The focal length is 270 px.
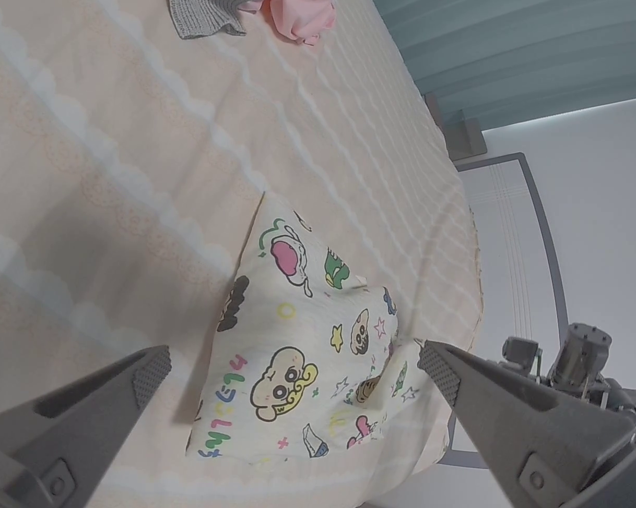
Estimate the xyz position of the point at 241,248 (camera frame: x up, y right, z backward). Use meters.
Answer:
(0.004, -0.058, -0.200)

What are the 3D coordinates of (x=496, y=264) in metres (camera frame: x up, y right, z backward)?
(-0.064, 0.792, -1.097)

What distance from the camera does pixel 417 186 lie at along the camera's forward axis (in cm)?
71.3

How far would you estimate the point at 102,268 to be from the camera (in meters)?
0.12

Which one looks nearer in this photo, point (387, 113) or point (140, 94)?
point (140, 94)

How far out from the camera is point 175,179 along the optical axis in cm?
15.6

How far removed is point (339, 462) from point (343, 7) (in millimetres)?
840

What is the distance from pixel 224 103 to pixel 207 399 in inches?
8.42

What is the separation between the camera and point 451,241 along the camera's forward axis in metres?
0.82

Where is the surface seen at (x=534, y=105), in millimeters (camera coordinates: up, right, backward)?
(839, 1342, -1233)

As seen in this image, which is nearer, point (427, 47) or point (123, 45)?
point (123, 45)

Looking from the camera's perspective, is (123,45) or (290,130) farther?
(290,130)

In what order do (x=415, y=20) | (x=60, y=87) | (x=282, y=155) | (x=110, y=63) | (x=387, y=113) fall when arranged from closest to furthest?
1. (x=60, y=87)
2. (x=110, y=63)
3. (x=282, y=155)
4. (x=387, y=113)
5. (x=415, y=20)

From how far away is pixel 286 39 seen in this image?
10.65 inches

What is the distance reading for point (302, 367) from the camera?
0.17 metres

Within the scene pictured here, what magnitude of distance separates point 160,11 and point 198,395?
0.28 m

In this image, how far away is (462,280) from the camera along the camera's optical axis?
78.8 centimetres

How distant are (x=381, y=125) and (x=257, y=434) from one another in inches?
22.30

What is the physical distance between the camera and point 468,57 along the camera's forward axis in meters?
1.12

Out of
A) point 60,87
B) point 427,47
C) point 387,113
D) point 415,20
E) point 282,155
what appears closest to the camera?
point 60,87

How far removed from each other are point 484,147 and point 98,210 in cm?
181.6

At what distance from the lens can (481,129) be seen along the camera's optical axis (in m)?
1.47

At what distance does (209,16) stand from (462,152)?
163.3cm
